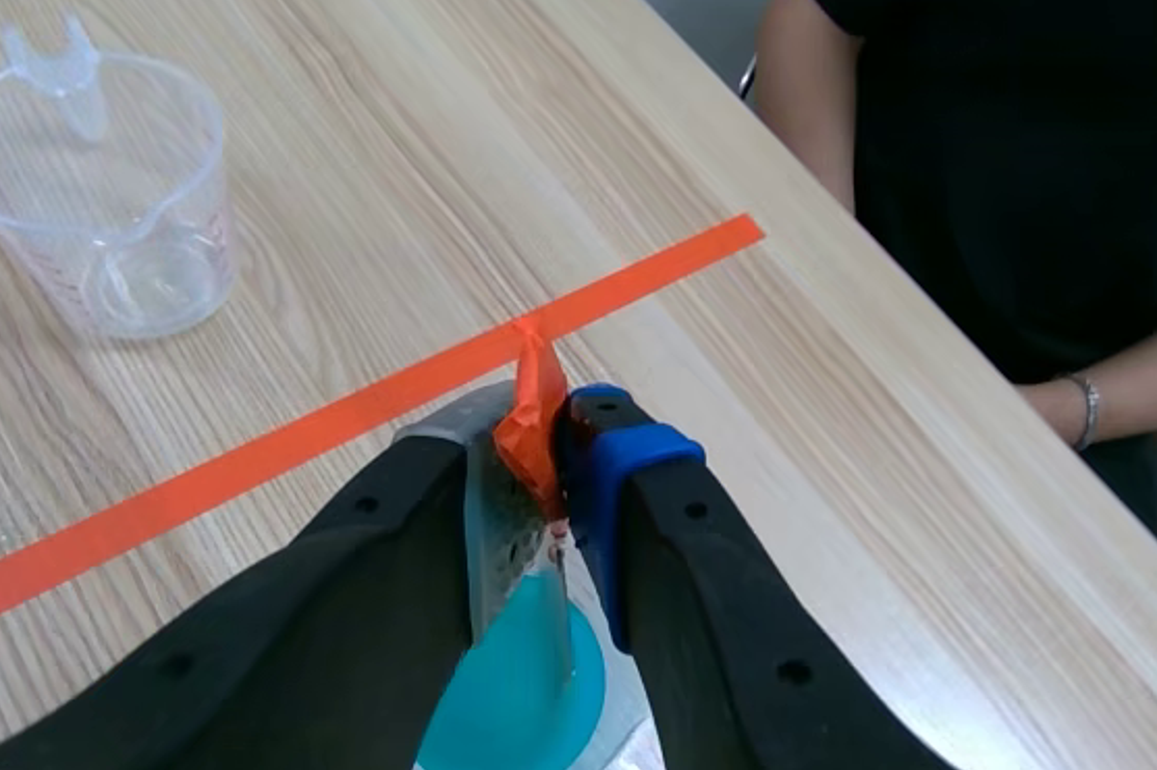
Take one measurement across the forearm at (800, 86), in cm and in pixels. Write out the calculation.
Real size ~ 7.7 cm
Opposite edges: (757, 85), (855, 89)
Size in pixels = sqrt((855 - 757)**2 + (89 - 85)**2) = 98 px
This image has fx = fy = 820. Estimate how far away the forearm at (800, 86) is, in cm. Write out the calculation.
Distance from the camera = focal length * real size / size in pixels = 820 * 7.7 / 98 = 64.4 cm
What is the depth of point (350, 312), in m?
0.39
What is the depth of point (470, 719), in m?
0.28
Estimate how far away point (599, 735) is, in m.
0.29
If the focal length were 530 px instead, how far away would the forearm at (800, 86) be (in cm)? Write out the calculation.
Distance from the camera = focal length * real size / size in pixels = 530 * 7.7 / 98 = 41.6 cm
